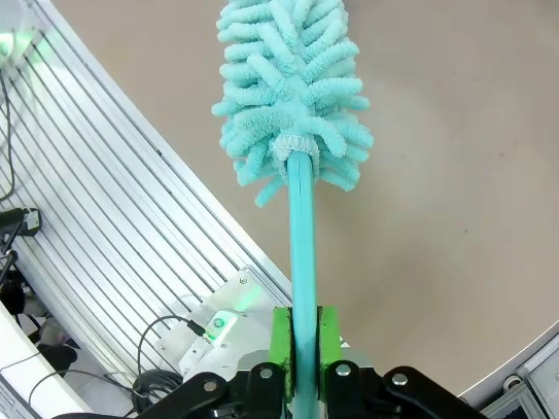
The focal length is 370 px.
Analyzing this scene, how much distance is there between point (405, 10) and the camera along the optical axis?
1.067ft

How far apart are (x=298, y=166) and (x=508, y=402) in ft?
5.289

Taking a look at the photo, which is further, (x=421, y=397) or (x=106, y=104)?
(x=106, y=104)

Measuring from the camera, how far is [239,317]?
54.9 cm

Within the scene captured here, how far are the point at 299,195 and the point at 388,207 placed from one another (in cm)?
25.3

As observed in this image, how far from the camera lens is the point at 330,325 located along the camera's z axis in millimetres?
127

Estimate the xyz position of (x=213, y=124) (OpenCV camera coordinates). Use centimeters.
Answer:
(-6.9, -9.0, 38.1)

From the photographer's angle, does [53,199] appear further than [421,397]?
Yes

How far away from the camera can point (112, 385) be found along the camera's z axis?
66.0 cm

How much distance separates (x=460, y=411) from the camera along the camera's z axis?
0.258 feet

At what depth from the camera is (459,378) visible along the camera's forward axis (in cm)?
39.0

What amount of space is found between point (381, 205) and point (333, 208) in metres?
0.050

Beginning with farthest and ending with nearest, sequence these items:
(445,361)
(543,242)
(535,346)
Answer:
(535,346) > (445,361) > (543,242)

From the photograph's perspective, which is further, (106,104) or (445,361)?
(106,104)

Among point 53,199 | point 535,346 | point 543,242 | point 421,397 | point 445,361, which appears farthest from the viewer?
point 535,346

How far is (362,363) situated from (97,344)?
0.701 metres

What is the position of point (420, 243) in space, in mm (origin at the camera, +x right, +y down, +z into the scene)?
(147, 35, 369)

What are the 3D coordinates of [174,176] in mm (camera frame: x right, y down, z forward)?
(-160, -51, 551)

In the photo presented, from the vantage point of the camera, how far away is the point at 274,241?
0.395m

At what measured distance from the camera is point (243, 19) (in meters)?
0.159

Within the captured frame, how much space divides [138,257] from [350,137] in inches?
20.57

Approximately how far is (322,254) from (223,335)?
21.7cm

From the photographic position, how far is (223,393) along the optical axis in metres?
0.096
